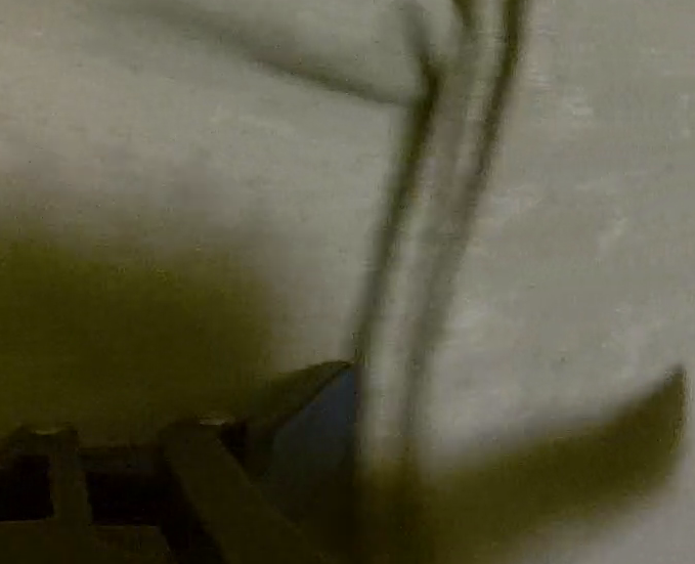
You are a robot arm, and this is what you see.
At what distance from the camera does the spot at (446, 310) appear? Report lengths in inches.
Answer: 5.6
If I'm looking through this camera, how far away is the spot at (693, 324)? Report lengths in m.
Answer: 0.162
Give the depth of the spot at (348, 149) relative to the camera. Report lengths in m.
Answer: 0.155
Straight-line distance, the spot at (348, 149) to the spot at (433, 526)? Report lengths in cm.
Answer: 7.5
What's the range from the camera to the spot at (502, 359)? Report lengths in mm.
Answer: 143
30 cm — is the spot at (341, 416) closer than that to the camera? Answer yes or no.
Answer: Yes.
